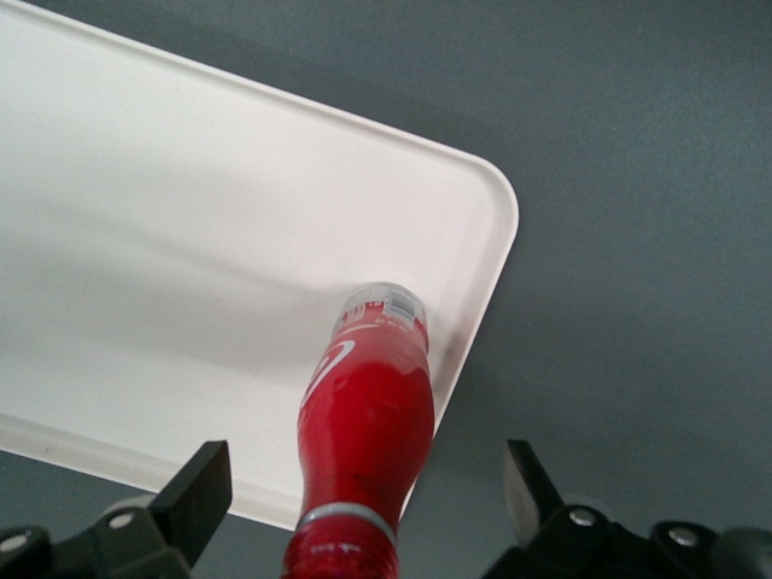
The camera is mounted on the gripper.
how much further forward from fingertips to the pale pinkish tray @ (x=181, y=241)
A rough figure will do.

12 cm

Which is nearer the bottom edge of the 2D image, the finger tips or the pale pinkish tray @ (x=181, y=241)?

the finger tips

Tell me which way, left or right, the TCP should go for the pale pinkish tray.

left

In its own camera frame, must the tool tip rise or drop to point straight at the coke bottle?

up

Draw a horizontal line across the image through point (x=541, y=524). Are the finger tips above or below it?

above

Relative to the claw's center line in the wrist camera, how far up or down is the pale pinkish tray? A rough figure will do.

up: 7 cm

